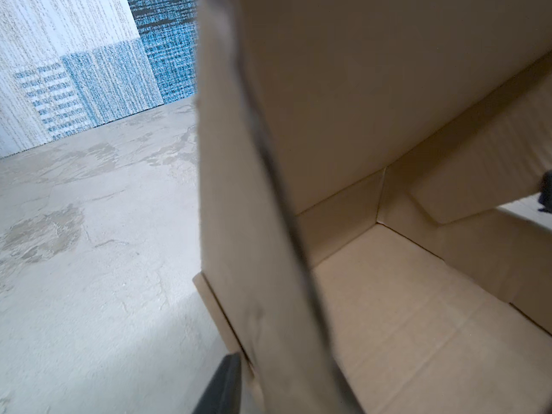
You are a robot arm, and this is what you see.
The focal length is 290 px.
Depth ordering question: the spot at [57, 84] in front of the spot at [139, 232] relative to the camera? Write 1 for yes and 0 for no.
0
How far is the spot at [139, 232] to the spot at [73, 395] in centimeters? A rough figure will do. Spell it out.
thirteen centimetres
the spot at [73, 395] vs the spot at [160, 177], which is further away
the spot at [160, 177]
